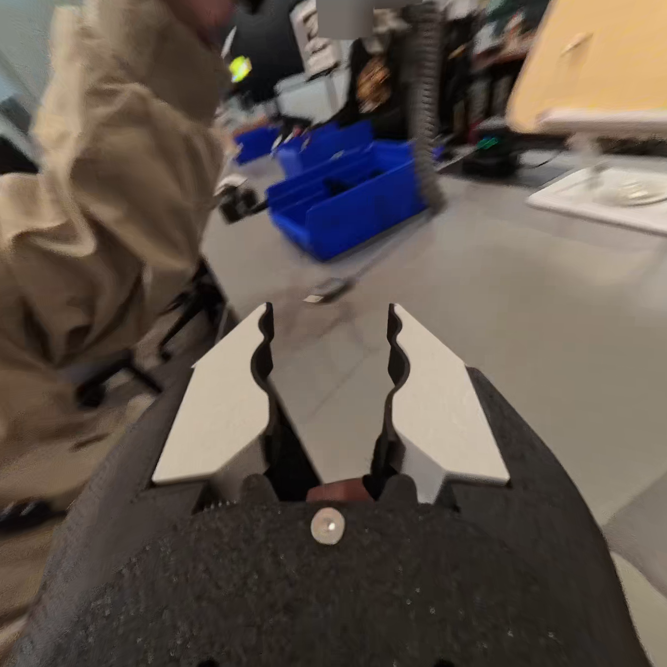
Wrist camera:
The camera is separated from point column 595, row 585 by 4.6 cm.
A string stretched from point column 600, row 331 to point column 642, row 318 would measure 4.3 cm.
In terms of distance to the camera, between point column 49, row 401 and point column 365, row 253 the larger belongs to point column 365, row 253.
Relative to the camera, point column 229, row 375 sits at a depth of 8.8 cm.
